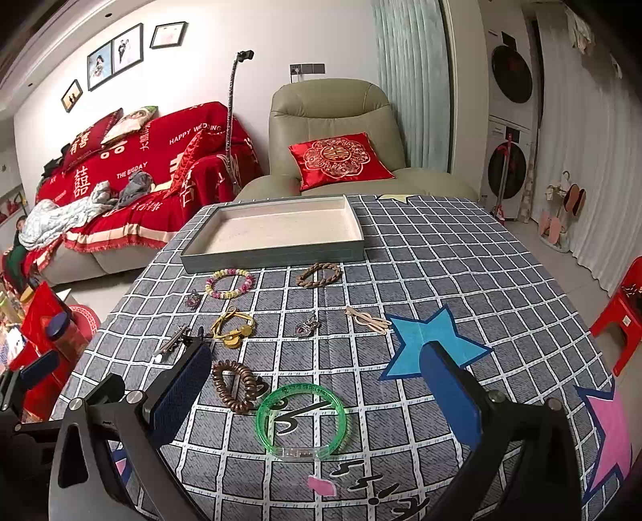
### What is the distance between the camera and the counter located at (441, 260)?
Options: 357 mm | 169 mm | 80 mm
357 mm

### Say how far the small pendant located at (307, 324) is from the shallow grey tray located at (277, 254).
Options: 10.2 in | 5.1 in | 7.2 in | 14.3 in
5.1 in

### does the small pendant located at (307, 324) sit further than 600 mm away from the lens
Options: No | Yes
No

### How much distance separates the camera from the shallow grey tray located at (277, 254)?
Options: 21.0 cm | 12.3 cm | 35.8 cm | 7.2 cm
35.8 cm

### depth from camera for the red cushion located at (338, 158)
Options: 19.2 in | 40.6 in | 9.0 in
40.6 in

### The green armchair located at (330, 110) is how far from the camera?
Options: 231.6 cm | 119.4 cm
119.4 cm

